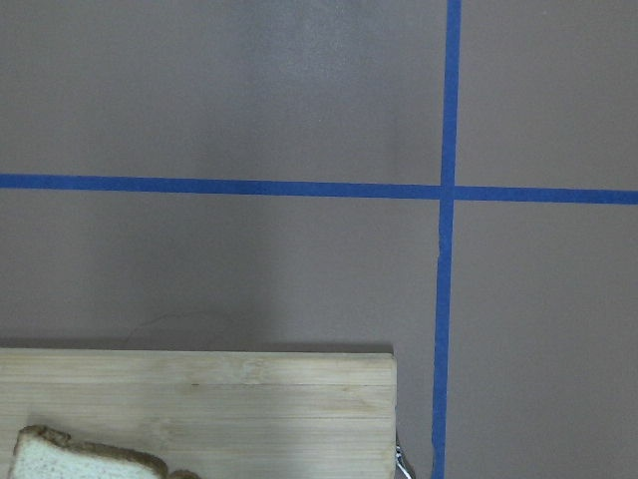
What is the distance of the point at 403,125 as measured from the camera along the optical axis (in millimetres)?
330

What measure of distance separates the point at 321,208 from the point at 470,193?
0.11 m

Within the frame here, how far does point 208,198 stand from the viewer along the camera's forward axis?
329 mm

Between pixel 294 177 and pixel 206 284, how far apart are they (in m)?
0.10

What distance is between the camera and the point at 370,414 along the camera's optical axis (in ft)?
1.04

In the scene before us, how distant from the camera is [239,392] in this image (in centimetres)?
31.6

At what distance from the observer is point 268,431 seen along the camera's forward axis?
317mm

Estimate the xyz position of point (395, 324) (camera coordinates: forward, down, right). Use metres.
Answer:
(0.332, 0.063, 0.054)

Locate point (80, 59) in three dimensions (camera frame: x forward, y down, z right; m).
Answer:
(0.326, -0.127, -0.170)

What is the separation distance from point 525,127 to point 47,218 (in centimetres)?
34.8

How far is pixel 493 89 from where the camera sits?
12.99 inches

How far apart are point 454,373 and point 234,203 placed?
0.20 meters

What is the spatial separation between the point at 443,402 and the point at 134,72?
32.4 centimetres

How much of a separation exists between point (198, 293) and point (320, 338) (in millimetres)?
93

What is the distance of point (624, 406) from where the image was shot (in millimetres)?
336

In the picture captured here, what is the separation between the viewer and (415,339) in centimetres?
33.3

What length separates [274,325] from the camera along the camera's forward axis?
331mm

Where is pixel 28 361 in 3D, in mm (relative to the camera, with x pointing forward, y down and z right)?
(312, 84, -198)
